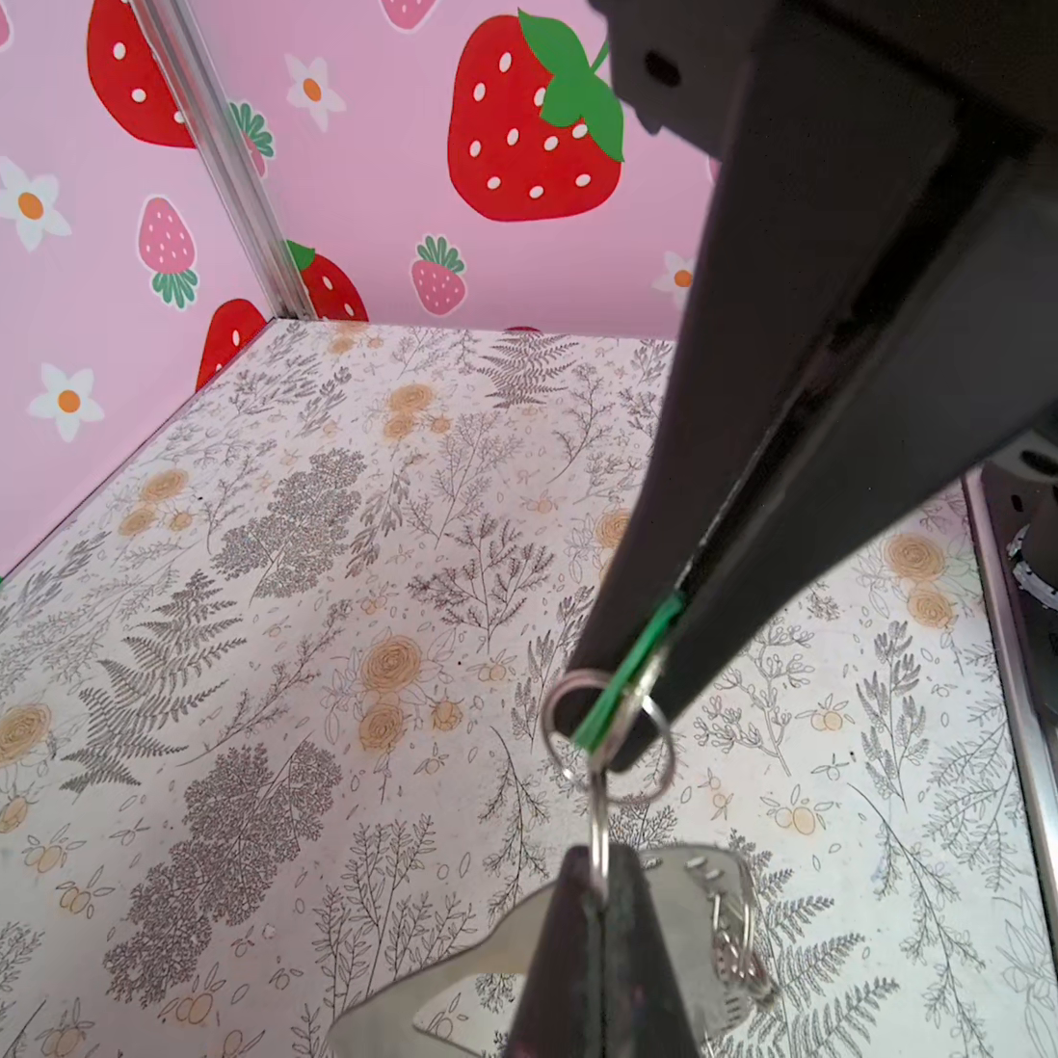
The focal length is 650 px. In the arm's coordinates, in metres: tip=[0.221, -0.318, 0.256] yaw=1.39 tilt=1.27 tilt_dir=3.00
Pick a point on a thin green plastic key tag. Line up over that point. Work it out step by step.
Thin green plastic key tag: pixel (642, 651)
Spot straight below the gripper: below the picture
Offset right in the picture ≈ 0.010 m
Offset up in the picture ≈ 0.013 m
Picture right, in the arm's axes = (cos(yaw), sin(yaw)) = (cos(1.39), sin(1.39)) = (0.180, 0.984)
Picture up, in the arm's axes = (-sin(yaw), cos(yaw)) = (-0.984, 0.180)
Move = offset right · picture right + offset up · picture up = 0.010 · (0.180, 0.984) + 0.013 · (-0.984, 0.180) = (-0.011, 0.012) m
New position = tip + move = (0.221, -0.318) + (-0.011, 0.012) = (0.210, -0.306) m
Distance to move = √((-0.011)² + 0.012²) = 0.016 m
Lined up to begin with (within 0.02 m)? 0.016 < 0.02, so yes
